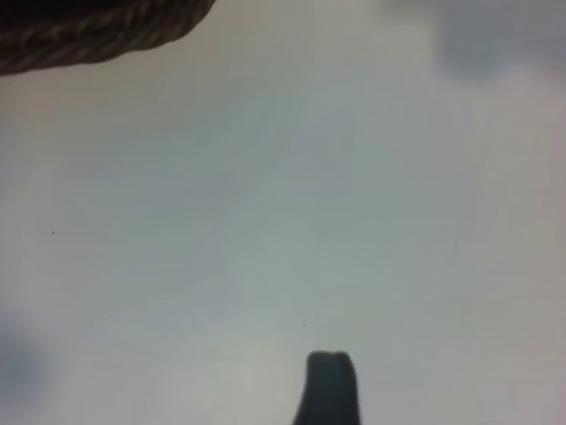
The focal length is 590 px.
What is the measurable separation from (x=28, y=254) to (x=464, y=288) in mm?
232

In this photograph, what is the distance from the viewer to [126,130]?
12.14 inches

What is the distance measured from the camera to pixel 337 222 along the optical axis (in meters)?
0.304

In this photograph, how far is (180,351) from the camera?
1.031 feet

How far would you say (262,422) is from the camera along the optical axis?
0.313 meters

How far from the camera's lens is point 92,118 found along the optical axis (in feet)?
1.015

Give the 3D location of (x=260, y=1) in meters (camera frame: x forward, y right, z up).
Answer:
(0.300, -0.011, 0.107)

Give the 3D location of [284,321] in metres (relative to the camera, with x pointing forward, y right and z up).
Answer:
(0.309, 0.001, -0.057)

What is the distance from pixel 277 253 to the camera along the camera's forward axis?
1.007ft

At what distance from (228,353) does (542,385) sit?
16.0 cm

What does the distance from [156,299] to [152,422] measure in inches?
2.63

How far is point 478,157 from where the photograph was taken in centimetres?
29.6

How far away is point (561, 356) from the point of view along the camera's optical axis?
30.1 cm

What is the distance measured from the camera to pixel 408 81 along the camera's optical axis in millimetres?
297

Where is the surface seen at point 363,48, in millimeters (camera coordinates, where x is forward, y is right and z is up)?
(297, 40, 82)

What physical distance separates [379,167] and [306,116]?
46mm

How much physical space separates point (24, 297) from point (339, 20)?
223 mm

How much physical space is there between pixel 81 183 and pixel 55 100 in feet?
0.152
